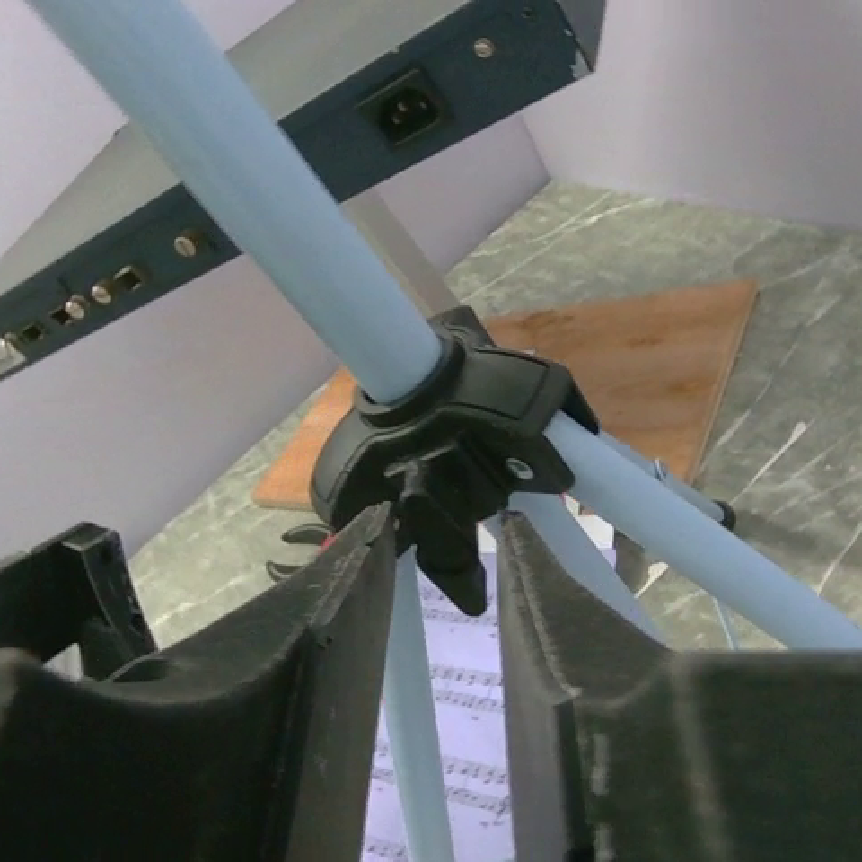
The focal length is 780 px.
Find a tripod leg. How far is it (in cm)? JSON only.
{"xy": [677, 534], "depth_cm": 16.3}
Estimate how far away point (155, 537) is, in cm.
83.4
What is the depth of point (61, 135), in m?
0.684
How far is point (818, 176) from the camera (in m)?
0.566
